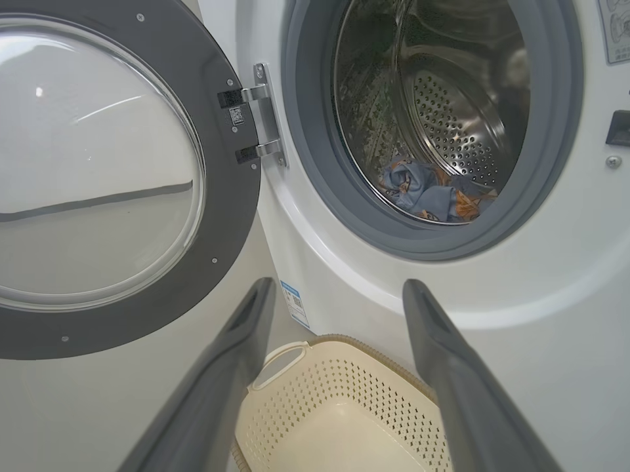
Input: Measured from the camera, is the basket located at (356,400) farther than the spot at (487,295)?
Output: Yes.
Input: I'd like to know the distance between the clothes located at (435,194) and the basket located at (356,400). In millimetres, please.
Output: I'd say 384 millimetres.
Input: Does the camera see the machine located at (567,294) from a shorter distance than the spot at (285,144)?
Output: Yes.
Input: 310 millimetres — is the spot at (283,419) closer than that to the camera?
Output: No.
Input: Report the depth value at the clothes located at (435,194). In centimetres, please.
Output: The depth is 47.2 centimetres.
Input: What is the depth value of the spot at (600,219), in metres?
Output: The spot at (600,219) sits about 0.228 metres away.
